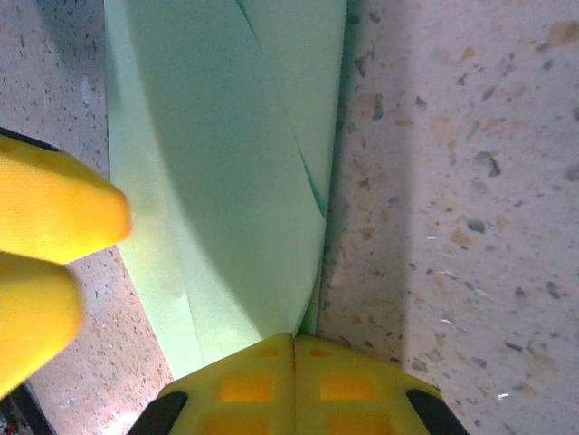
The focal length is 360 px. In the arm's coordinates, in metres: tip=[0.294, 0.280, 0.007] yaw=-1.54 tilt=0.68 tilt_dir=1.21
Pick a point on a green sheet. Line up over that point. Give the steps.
Green sheet: at (222, 86)
Spot straight below the gripper: (298, 351)
Offset right in the image ≈ -0.020 m
Offset up in the image ≈ 0.068 m
Image right, in the arm's axes = (cos(yaw), sin(yaw)) = (cos(-1.54), sin(-1.54)) = (0.031, -1.000)
Image up, in the arm's axes = (-sin(yaw), cos(yaw)) = (1.000, 0.031)
Move = offset right · image right + offset up · image up = -0.020 · (0.031, -1.000) + 0.068 · (1.000, 0.031) = (0.067, 0.022) m
Target = tip + move = (0.294, 0.280) + (0.067, 0.022) = (0.361, 0.302) m
Distance to move = √(0.067² + 0.022²) = 0.071 m
Lined up already (within 0.02 m)? 0.071 ≥ 0.02, so no
